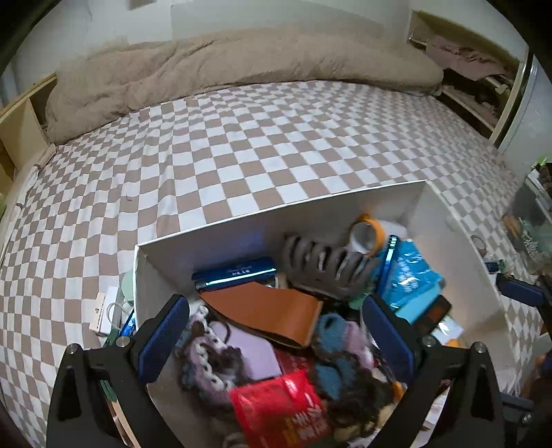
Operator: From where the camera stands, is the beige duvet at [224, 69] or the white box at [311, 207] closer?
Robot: The white box
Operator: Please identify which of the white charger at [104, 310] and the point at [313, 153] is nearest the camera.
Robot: The white charger at [104, 310]
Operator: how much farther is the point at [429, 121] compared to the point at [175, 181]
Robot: 23.9 cm
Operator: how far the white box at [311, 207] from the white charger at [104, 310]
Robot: 27.3 cm
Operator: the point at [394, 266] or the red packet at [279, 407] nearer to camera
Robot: The red packet at [279, 407]
